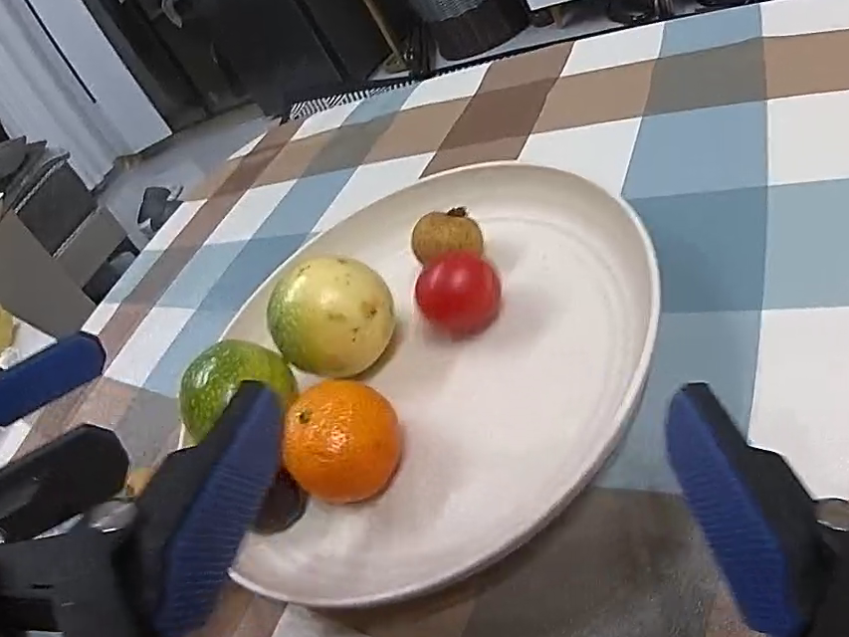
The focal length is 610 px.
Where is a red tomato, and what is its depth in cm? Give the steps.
Location: (459, 287)
Opposite edges: (431, 263), (490, 322)
Span in the image = sqrt((490 - 431)^2 + (322 - 263)^2) = 83 px
Physical span ≈ 3.2 cm
Depth = focal length * physical span / span in the image = 610 * 3.2 / 83 = 23.5 cm
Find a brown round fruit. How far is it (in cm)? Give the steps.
Location: (443, 233)
Opposite edges: (411, 241), (480, 229)
Span in the image = sqrt((480 - 411)^2 + (241 - 229)^2) = 70 px
Physical span ≈ 3.1 cm
Depth = focal length * physical span / span in the image = 610 * 3.1 / 70 = 27.0 cm
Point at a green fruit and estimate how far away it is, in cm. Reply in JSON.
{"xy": [222, 367], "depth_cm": 22.1}
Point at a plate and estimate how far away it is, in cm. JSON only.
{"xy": [515, 412], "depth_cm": 21.0}
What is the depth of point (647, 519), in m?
0.161
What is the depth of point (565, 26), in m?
1.821
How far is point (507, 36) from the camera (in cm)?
193.5
